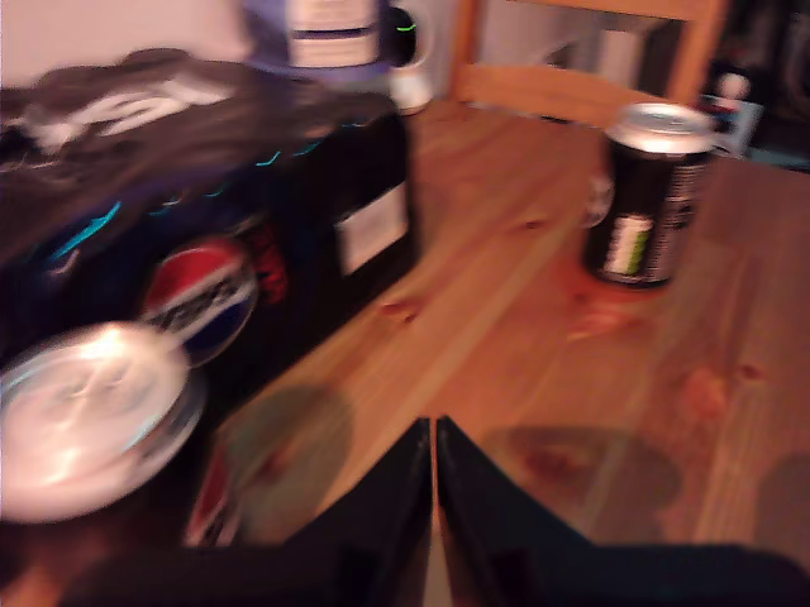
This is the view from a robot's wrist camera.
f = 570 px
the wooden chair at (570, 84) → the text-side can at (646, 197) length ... 18 inches
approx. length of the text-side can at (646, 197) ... 5 inches
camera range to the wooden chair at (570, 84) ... 29 inches
